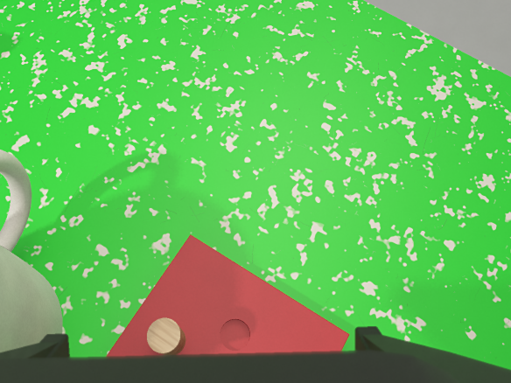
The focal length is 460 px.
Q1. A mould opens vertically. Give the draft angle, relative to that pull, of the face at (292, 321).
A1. 90°

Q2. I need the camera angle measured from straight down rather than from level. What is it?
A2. 22°

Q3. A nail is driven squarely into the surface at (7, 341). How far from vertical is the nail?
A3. 90°

